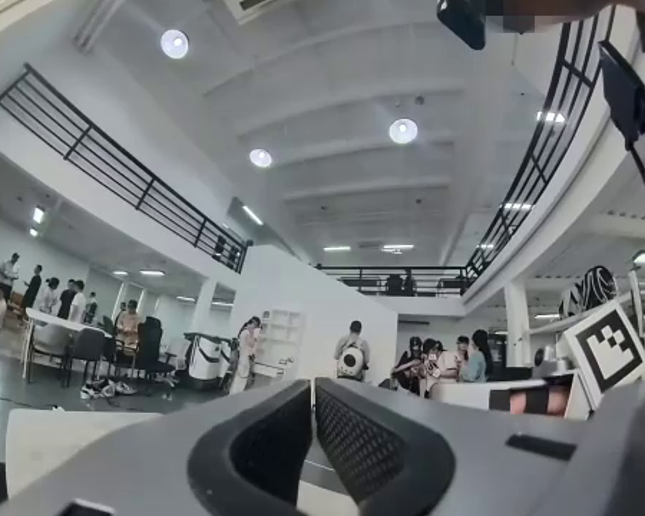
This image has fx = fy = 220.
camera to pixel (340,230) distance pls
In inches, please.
317.1
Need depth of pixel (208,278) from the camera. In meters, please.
4.404
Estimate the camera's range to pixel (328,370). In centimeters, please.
371.7
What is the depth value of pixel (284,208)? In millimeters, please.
7451
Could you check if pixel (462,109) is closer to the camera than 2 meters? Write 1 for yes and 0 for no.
0
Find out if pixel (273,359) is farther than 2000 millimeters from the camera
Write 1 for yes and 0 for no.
1
